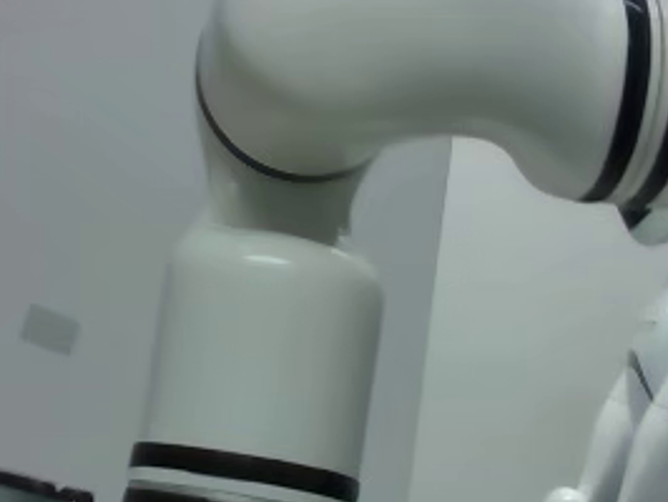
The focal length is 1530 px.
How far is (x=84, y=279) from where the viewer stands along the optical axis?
820mm

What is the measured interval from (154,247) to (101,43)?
0.114m

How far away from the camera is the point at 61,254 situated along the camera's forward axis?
0.821 m

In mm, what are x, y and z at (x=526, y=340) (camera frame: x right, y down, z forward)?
(331, 156, 2699)

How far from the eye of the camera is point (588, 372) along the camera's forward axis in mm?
2693

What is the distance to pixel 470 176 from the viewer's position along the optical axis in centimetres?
272.9

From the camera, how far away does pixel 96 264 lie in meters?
0.820

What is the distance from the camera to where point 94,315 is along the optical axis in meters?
0.818

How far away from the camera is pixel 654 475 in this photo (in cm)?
197.2

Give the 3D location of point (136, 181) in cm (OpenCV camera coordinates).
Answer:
(-10.6, -3.8, 82.4)

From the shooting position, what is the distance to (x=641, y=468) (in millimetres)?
1983

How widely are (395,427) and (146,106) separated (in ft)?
0.716

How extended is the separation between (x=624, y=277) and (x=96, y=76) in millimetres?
1985

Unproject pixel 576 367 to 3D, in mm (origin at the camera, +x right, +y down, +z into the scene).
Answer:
(415, 203, 2694)

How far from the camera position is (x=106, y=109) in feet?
2.714
